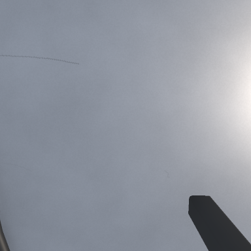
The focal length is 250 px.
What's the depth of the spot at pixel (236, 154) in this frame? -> 15.3 centimeters
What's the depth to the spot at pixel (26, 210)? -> 15.5 centimeters
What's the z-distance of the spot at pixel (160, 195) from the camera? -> 15.6 centimeters
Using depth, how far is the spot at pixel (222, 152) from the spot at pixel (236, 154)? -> 0.9 centimeters
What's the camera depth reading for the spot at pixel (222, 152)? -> 15.2 centimeters
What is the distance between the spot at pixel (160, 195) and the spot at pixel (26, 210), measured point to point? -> 8.4 centimeters
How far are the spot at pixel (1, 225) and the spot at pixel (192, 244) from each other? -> 12.2 centimeters
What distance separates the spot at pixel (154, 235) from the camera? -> 15.9 centimeters
